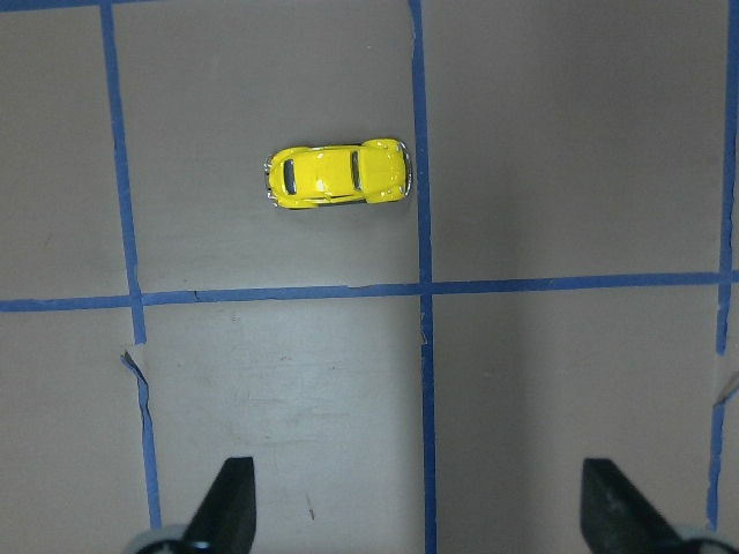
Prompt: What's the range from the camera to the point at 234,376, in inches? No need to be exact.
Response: about 18 in

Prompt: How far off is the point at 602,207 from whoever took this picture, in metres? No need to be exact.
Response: about 0.43 m

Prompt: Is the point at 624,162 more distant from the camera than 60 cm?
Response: no

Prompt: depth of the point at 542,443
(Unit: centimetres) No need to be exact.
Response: about 46 cm

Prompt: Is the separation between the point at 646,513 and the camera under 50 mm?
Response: no

